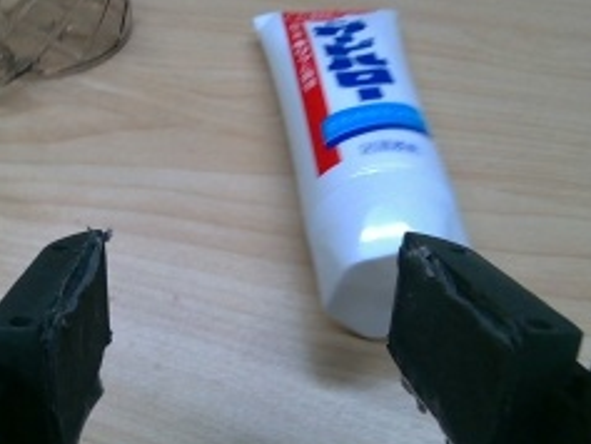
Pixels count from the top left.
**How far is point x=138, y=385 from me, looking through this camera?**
13.8 cm.

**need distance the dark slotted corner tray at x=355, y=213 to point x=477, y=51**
No dark slotted corner tray visible.

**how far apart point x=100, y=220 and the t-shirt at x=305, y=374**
Not in view.

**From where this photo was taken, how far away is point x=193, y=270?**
16.3 cm.

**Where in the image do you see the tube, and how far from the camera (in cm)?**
x=357, y=140, 14.9 cm

